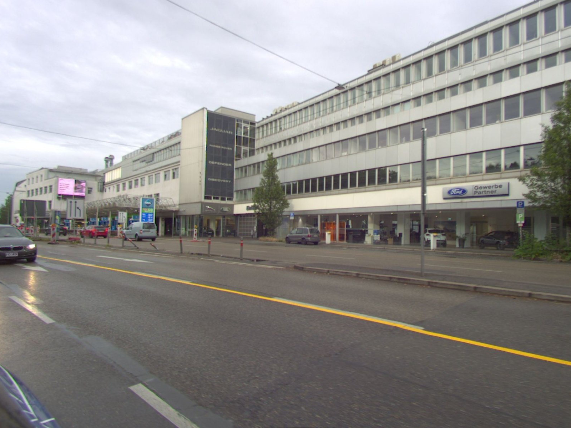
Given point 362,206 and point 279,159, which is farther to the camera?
point 279,159

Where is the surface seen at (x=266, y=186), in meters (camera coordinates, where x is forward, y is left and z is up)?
(42.50, 2.29, 3.22)

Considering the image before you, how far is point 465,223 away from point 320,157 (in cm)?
1851

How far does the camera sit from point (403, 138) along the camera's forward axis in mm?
34196

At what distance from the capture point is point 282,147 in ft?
175

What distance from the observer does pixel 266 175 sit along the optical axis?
42.3 meters

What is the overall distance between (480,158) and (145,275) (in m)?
26.4

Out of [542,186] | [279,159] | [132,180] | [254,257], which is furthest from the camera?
[132,180]

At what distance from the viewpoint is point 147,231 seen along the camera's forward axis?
1290 inches

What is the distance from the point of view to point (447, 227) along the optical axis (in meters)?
37.6

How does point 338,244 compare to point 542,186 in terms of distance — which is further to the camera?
point 338,244

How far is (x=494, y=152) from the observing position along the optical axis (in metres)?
27.3

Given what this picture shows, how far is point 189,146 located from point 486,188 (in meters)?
44.6

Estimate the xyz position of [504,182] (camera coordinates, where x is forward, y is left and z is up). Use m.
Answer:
(24.04, -15.14, 2.14)

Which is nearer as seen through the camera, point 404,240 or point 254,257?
point 254,257

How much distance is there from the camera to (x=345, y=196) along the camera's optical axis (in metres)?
36.5

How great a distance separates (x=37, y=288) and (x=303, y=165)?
35.9 m

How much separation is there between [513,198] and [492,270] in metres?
14.8

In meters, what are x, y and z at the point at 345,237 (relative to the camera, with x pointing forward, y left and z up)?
(37.68, -6.44, -2.46)

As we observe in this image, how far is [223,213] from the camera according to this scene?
55.3 m

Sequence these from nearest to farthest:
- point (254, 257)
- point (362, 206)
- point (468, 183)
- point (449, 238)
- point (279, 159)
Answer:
1. point (254, 257)
2. point (468, 183)
3. point (362, 206)
4. point (449, 238)
5. point (279, 159)

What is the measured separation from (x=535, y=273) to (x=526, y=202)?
12.3 m

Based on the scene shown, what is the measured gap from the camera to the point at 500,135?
79.8 feet
